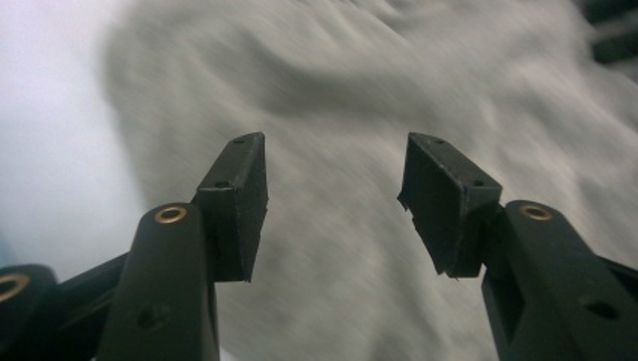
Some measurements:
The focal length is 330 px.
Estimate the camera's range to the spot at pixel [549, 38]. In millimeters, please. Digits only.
226

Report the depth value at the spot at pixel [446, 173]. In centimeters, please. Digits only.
8.5

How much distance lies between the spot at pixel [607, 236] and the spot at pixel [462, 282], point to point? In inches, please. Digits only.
3.7

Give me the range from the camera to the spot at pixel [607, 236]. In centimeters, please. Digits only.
18.5

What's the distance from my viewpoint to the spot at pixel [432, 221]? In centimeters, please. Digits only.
9.3

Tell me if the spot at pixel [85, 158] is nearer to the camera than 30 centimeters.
yes

